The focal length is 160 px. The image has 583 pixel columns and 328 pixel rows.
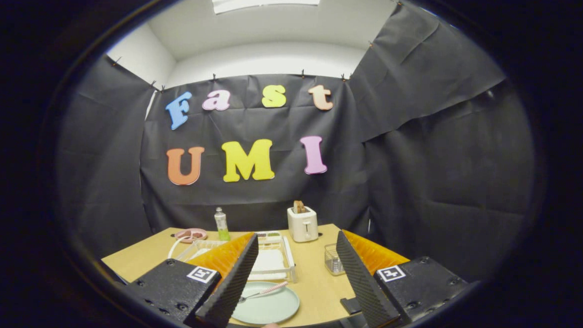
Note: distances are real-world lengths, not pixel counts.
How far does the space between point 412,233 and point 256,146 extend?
116.5 centimetres

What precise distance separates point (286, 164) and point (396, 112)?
32.18 inches

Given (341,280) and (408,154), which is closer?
(341,280)

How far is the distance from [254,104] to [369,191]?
1.165 m

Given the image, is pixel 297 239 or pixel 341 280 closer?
pixel 341 280

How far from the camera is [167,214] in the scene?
2.824ft

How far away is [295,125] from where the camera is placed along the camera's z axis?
3.810 feet

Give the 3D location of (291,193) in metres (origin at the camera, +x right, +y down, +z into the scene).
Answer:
(-0.001, 0.225, 1.063)

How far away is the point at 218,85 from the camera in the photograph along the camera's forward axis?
1.103 meters

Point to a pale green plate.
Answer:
(269,306)

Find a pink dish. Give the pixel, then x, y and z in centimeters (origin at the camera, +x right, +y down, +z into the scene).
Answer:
(190, 234), at (-59.7, 45.7, 71.0)

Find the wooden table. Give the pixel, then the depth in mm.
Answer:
(319, 282), 342 mm

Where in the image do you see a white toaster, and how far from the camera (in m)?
[302, 223], 0.704 m

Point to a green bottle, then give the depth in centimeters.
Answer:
(221, 225), 71.3 centimeters

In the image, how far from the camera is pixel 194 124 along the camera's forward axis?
102.3cm

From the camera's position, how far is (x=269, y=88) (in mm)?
1183

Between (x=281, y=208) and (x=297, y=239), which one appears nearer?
(x=297, y=239)

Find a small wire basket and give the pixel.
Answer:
(333, 260)

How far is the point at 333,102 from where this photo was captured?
1251 mm

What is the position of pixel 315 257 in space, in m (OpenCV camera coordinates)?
(0.090, 0.410, 0.514)

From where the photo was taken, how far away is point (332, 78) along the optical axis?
131.0cm

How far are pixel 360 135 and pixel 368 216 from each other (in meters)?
0.753

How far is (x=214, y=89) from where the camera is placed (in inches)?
43.02
